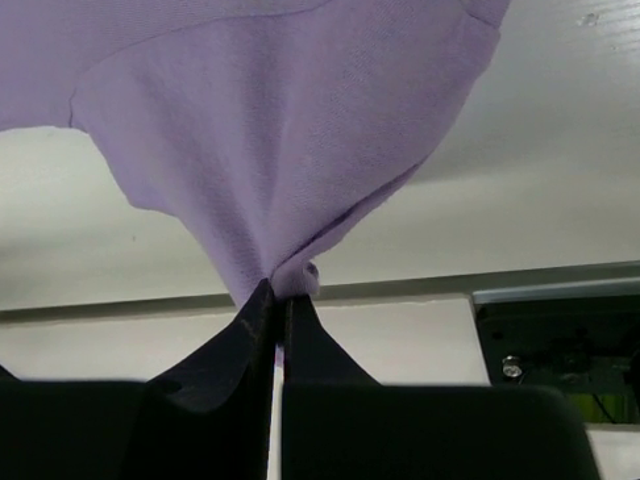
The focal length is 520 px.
What is the true 3D distance from the surface at <302, 66> to the fabric located at <307, 109>, in centimeters?
1.6cm.

Quick one: depth of the fabric located at <307, 109>?
[A] 36.5cm
[B] 18.8cm
B

Less than 50cm from the camera: is that where the surface at <13, 142> is?
[A] No
[B] Yes
B

How far away from the viewer does the surface at <435, 199> sit?
[A] 24.4cm
[B] 11.5cm
A

